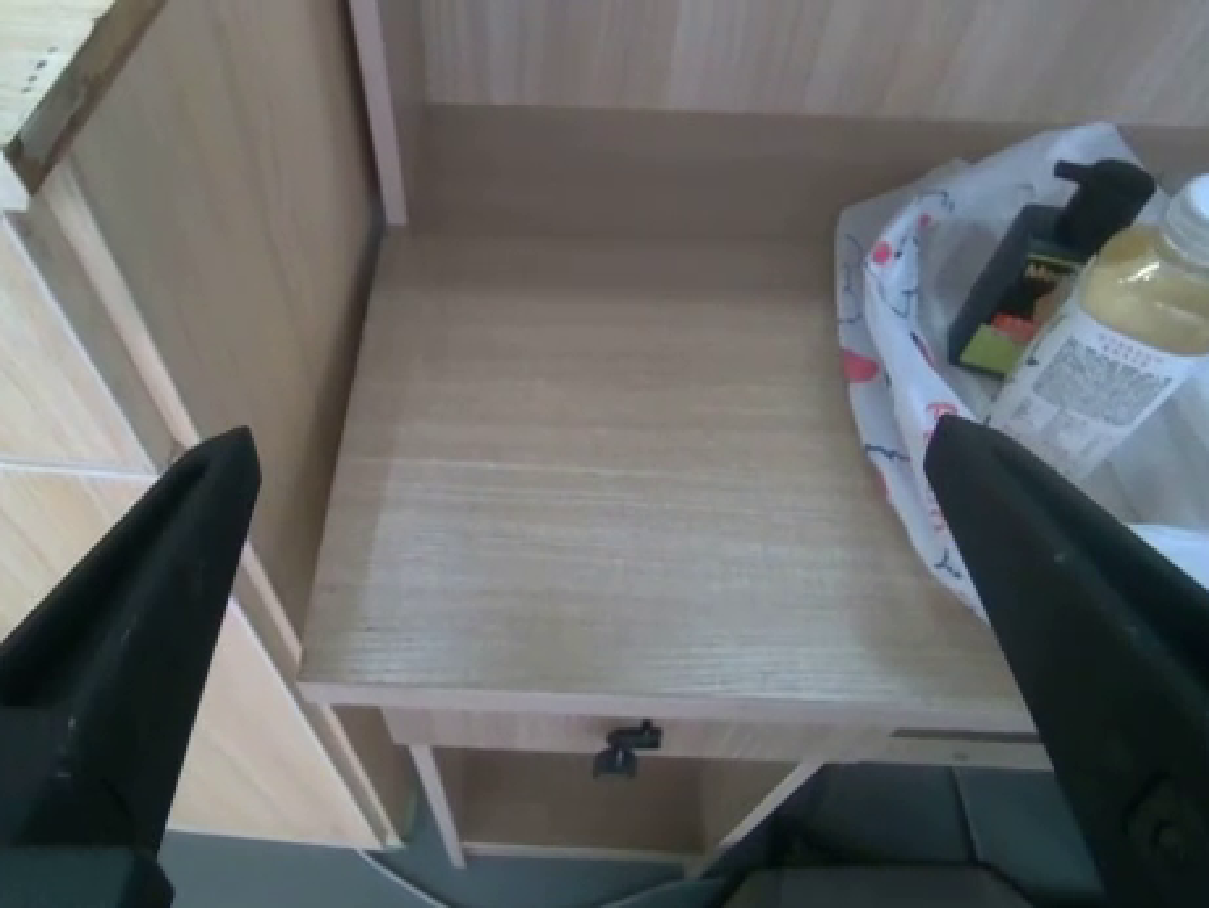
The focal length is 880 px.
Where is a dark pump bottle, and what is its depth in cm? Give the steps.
Location: (1060, 234)
Edge pixels: (960, 366), (1119, 161)
Apparent span = √((1119 - 960)² + (366 - 161)²) = 259 px
Real span ≈ 12.8 cm
Depth = focal length × real span / apparent span = 880 × 12.8 / 259 = 43.5 cm
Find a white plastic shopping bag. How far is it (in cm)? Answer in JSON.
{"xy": [1199, 481], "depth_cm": 42.9}
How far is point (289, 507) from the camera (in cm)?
47.0
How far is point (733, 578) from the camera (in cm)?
44.0
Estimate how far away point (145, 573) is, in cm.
9.9
